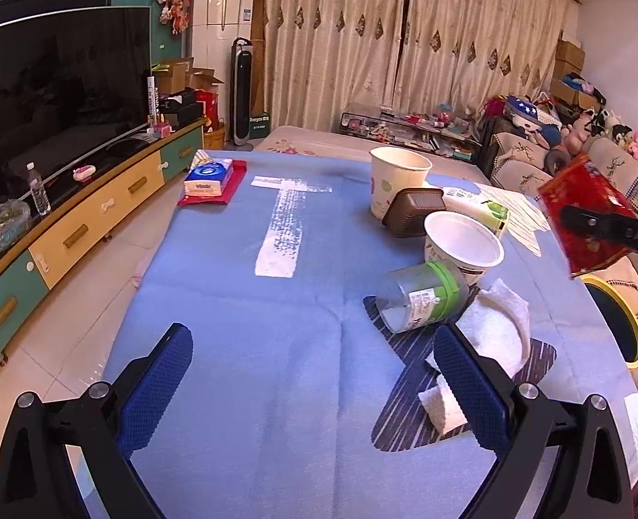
(1) Along the camera's optical axis, how much farther is point (x=513, y=112) than point (x=144, y=26)?
Solution: 0.62 m
(2) closer to camera: point (x=346, y=335) or point (x=326, y=275)?
Solution: point (x=346, y=335)
(3) quick check: point (x=117, y=154) or point (x=160, y=158) closer to cam?
Solution: point (x=117, y=154)
(4) Find the distance between point (x=273, y=72) and the camera.
Solution: 2.40 m
(5) How much distance lies between point (x=346, y=335) and point (x=273, y=72), point to point?
Solution: 2.86 m
(6) What's the length of the vector from point (x=326, y=275) to point (x=144, y=26)?
Solution: 2.02 m
(7) How much distance lies between point (x=160, y=158) and point (x=117, y=154), point to point?
Solution: 0.29 m
